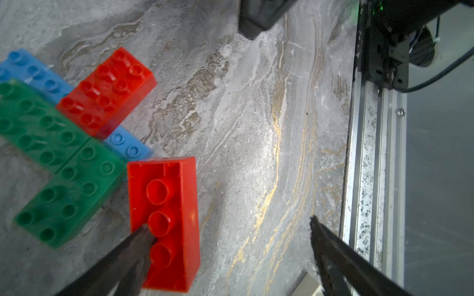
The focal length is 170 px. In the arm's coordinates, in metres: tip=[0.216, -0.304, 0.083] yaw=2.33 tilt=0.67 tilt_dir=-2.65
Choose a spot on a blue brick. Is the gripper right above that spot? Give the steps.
Blue brick: pixel (120, 141)
Spot straight below the gripper: (218, 206)
Error right in the picture: about -0.084 m
Error up in the picture: about 0.057 m
Picture right, in the arm's axes = (cos(yaw), sin(yaw)) = (cos(2.33), sin(2.33)) = (-0.688, 0.725)
Picture up, in the arm's axes = (-sin(yaw), cos(yaw)) = (-0.725, -0.688)
Move = error right * picture right + error up * picture up = -0.084 * (-0.688, 0.725) + 0.057 * (-0.725, -0.688) = (0.016, -0.100) m
Goal = tip + move = (0.216, -0.304) + (0.016, -0.100) = (0.232, -0.404) m
Length of the move = sqrt(0.016^2 + (-0.100)^2) = 0.101 m
Lined up (within 0.02 m)? 0.101 >= 0.02, so no
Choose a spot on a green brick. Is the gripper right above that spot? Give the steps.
Green brick: pixel (50, 131)
Spot straight below the gripper: (218, 206)
Error right in the picture: about -0.121 m
Error up in the picture: about 0.058 m
Picture right, in the arm's axes = (cos(yaw), sin(yaw)) = (cos(2.33), sin(2.33)) = (-0.688, 0.725)
Picture up, in the arm's axes = (-sin(yaw), cos(yaw)) = (-0.725, -0.688)
Move = error right * picture right + error up * picture up = -0.121 * (-0.688, 0.725) + 0.058 * (-0.725, -0.688) = (0.041, -0.128) m
Goal = tip + move = (0.216, -0.304) + (0.041, -0.128) = (0.257, -0.432) m
Length of the move = sqrt(0.041^2 + (-0.128)^2) = 0.134 m
Lined up (within 0.02 m)? 0.134 >= 0.02, so no
